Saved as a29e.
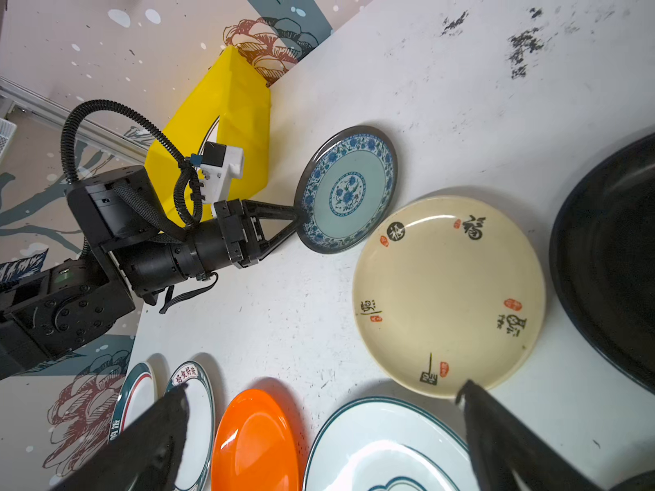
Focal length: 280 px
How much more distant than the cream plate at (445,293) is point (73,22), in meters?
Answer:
About 0.251 m
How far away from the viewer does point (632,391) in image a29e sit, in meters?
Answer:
About 0.156 m
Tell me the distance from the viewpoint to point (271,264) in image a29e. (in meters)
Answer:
About 0.399 m
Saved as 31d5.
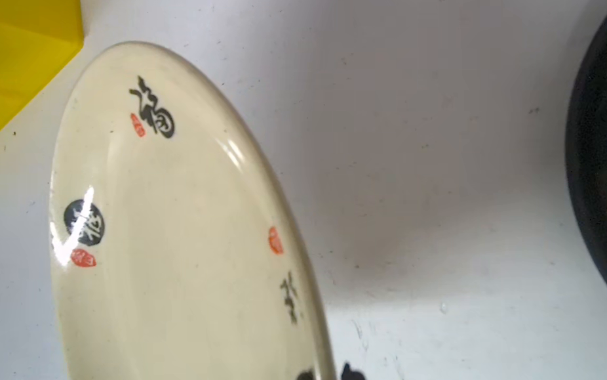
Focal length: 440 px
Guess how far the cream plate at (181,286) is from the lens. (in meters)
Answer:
About 0.154 m
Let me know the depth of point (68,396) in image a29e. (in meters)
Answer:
About 0.617 m
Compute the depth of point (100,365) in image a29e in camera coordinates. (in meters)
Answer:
About 0.666 m
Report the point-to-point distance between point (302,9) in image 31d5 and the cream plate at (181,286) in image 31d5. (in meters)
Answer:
About 0.157 m
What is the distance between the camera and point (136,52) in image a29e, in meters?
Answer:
About 0.532 m
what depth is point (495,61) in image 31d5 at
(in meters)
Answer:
About 0.175 m
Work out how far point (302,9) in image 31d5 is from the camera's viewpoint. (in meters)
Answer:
About 0.241 m
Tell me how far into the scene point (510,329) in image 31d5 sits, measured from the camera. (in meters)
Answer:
About 0.171 m
